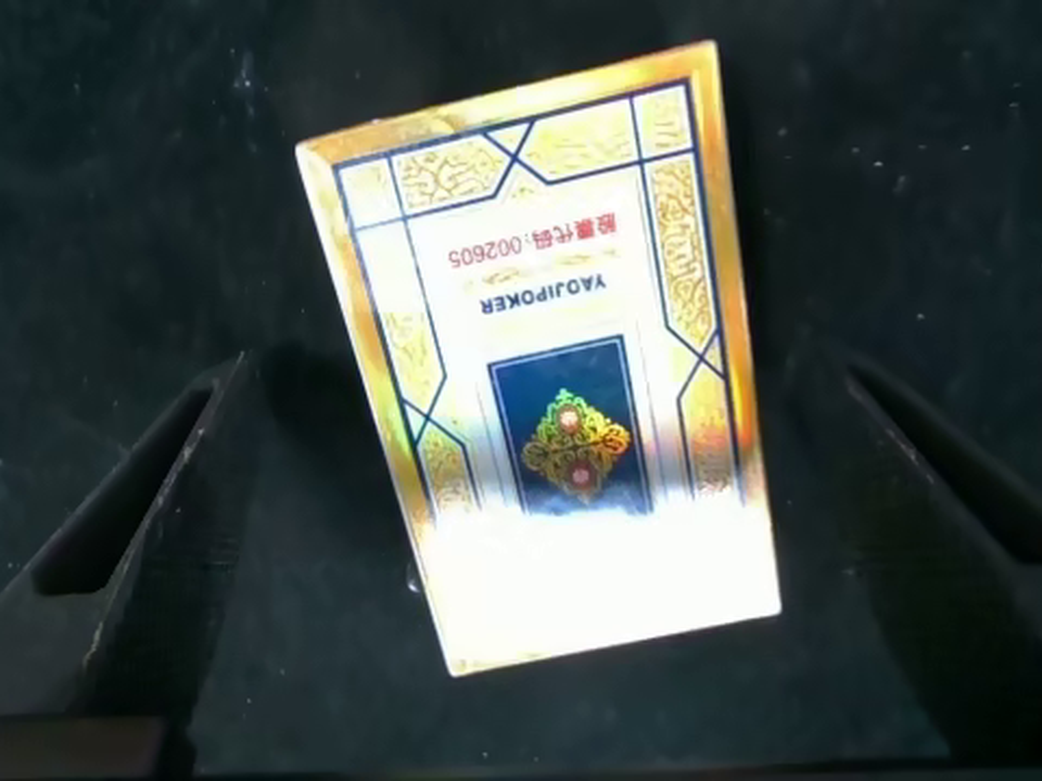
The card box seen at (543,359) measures 6.1 centimeters across.
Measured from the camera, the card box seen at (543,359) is 11.2 centimeters away.
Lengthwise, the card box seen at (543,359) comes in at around 9.6 centimeters.
